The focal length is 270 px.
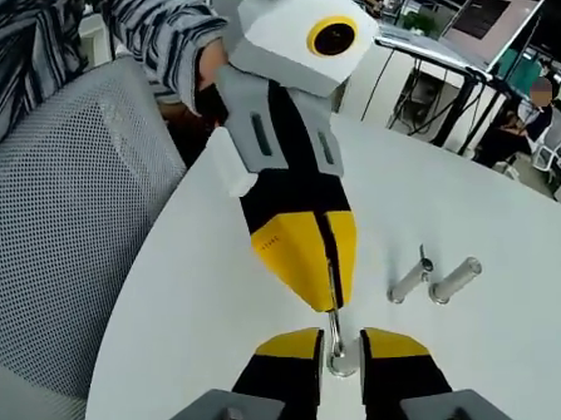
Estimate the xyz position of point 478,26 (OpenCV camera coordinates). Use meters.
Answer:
(0.445, -0.451, 0.383)

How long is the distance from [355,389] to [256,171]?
18.3 centimetres

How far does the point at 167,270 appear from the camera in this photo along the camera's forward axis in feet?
0.743

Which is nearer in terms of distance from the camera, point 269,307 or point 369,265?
point 269,307

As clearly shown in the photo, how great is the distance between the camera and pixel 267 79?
5.39 inches

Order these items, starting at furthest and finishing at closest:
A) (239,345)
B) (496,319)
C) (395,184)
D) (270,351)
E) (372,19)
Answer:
(395,184) → (496,319) → (239,345) → (372,19) → (270,351)

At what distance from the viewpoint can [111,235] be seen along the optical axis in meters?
0.229

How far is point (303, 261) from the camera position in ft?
0.351

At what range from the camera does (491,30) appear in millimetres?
337

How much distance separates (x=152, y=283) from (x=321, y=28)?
0.232 metres

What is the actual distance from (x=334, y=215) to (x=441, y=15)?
4.847 meters

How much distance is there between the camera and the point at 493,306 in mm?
223

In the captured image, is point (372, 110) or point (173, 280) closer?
point (173, 280)

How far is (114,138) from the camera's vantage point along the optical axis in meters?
0.227

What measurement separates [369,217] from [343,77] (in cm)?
19.1

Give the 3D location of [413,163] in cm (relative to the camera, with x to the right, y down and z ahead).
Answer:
(21.6, -7.8, 39.1)

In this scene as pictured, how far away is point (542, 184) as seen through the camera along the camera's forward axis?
2008 mm
